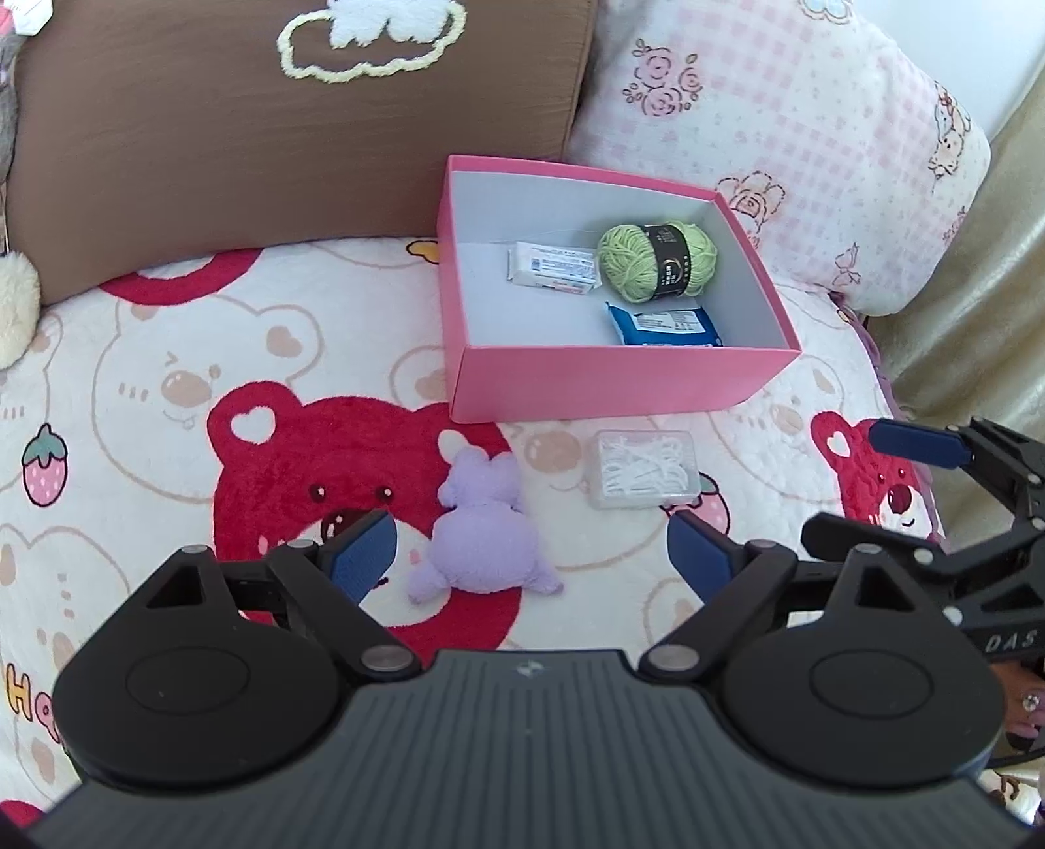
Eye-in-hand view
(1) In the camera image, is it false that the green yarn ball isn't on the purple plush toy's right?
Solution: yes
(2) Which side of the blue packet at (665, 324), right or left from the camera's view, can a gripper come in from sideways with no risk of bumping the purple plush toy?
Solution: right
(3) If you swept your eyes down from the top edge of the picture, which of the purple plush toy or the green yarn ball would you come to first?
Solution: the green yarn ball
